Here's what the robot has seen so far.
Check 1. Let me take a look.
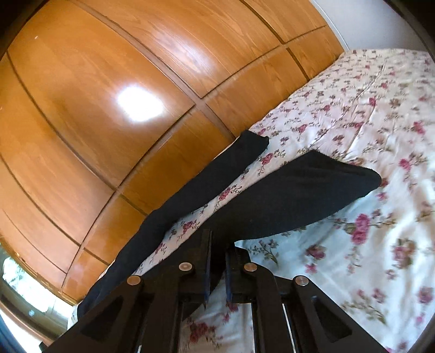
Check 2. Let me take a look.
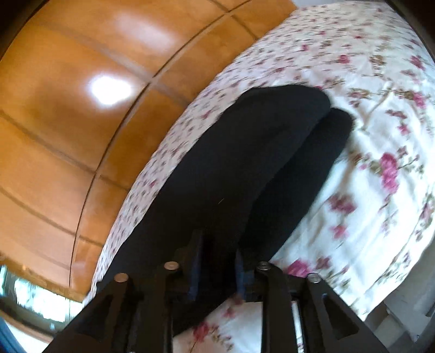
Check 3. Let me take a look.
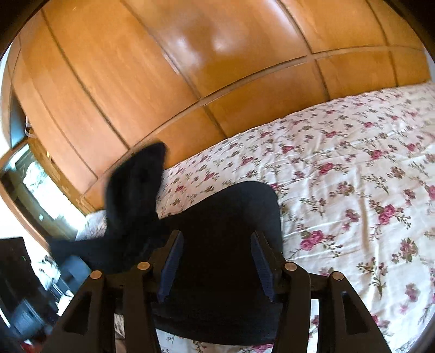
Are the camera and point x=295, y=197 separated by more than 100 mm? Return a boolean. True
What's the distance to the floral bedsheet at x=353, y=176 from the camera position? Roughly 171 mm.
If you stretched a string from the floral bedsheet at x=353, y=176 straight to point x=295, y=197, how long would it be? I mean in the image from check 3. Roughly 93 mm.
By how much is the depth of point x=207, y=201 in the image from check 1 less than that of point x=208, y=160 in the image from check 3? 141 mm.
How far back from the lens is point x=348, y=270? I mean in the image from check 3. Roughly 105 mm.
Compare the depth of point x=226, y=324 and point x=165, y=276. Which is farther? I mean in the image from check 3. Point x=226, y=324.
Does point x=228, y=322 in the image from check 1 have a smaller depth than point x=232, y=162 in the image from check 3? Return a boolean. True
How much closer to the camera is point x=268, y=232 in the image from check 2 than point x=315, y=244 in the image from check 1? 22 mm.
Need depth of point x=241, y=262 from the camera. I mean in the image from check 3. Roughly 174 mm.
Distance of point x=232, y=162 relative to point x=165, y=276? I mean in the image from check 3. Roughly 328 mm.
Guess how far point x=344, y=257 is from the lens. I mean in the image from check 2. Roughly 68 mm.
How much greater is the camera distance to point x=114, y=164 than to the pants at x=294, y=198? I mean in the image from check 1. Roughly 285 mm.
